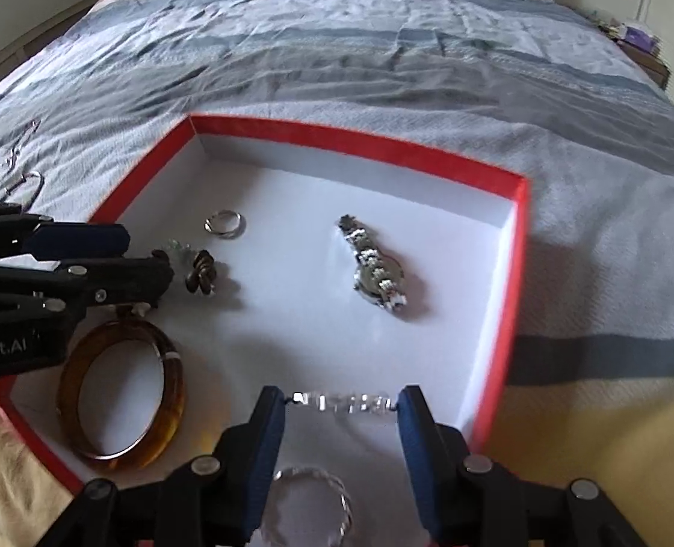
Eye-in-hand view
Operator: At what distance from the camera does pixel x=415, y=135 appear (inches)? Tell me briefly.
Robot: Roughly 9.3 inches.
Operator: How far off is pixel x=61, y=292 from whoever took this picture (inches)? Tell me briefly.
Robot: About 3.8 inches.
Operator: How far off is pixel x=549, y=228 from whoever took this picture (inches)? Tell me briefly.
Robot: About 7.4 inches.
Operator: At what distance from the camera does pixel x=252, y=166 appear (inches)? Tell me briefly.
Robot: Somewhere near 8.9 inches.
Operator: ok so pixel x=107, y=78 and pixel x=632, y=366, which one is further away from the camera in this shot
Tell me briefly.
Robot: Pixel x=107, y=78 is the more distant one.
Operator: Measure pixel x=415, y=135 to pixel x=632, y=366, straight line. Answer in inches. Tell me briefly.
Robot: ~7.6 inches
